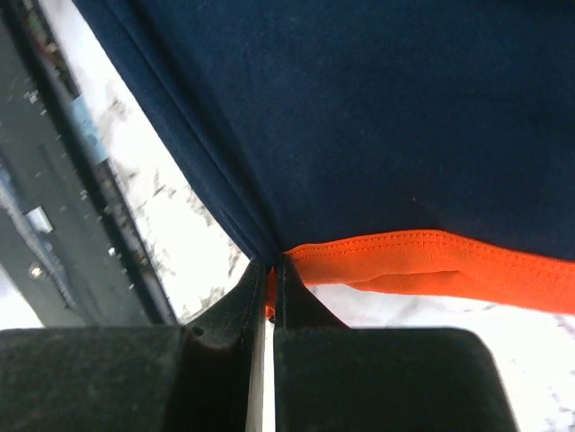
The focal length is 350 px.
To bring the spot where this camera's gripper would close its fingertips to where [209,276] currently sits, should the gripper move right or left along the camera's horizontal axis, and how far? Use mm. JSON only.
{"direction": "left", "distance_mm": 35}

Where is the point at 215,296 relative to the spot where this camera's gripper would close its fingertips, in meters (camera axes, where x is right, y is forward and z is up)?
(-0.034, 0.040, -0.022)

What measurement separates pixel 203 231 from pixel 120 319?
120 mm

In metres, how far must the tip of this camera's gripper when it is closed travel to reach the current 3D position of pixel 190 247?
0.052

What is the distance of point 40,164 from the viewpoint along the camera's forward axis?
0.626 feet

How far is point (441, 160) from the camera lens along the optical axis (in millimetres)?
109

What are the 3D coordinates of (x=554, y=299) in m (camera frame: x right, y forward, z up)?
(0.085, 0.112, -0.026)

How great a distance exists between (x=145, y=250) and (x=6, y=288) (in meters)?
0.166

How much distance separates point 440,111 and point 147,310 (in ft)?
0.658

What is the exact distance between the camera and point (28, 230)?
22.2cm

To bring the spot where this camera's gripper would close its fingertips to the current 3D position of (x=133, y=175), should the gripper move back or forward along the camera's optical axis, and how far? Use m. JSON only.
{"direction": "forward", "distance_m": 0.019}

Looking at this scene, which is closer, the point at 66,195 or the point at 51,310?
the point at 66,195

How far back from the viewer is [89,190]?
191 mm

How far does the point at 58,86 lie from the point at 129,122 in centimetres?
5.6

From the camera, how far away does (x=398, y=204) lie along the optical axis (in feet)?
0.398

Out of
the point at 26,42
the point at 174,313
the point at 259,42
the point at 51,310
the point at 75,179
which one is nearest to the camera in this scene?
the point at 259,42

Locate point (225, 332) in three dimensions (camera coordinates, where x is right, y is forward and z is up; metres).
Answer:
(-0.014, 0.074, -0.024)

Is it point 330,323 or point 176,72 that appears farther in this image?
point 176,72

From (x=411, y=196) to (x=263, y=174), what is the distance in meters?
0.054

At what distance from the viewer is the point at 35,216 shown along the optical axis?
0.704ft

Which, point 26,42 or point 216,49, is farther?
point 26,42

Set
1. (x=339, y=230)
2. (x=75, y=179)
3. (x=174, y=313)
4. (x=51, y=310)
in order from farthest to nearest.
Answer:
(x=51, y=310) > (x=174, y=313) > (x=75, y=179) > (x=339, y=230)

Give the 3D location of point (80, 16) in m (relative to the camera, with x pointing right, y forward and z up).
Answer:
(-0.082, 0.137, 0.079)

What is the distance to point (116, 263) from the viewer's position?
210mm

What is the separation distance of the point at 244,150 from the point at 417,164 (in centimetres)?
6.1

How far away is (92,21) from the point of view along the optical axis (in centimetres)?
12.2

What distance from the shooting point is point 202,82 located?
0.406ft
